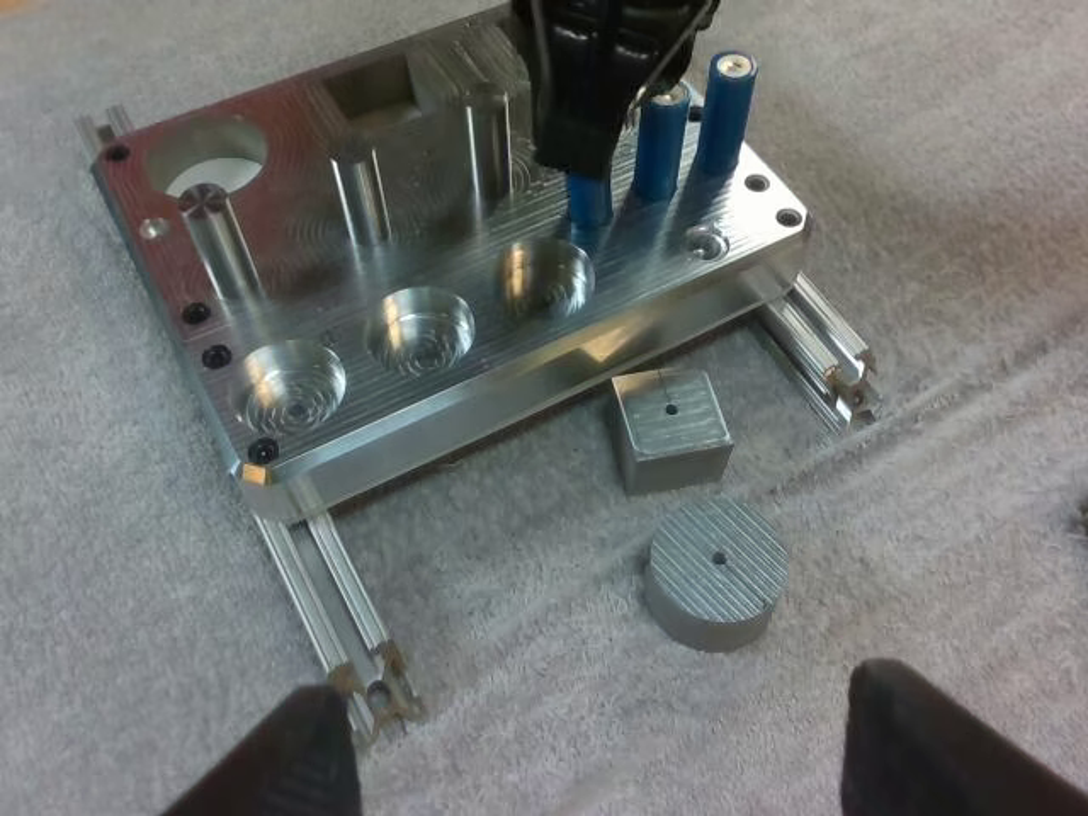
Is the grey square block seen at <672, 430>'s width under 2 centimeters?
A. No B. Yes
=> A
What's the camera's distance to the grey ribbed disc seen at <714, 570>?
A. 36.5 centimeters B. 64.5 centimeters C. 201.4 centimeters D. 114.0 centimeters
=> A
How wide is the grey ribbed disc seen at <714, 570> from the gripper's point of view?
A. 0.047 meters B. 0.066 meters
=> A
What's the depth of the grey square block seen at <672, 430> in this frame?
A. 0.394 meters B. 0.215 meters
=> A
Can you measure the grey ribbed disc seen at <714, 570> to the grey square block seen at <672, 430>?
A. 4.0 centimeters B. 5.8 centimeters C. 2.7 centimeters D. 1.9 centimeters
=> B
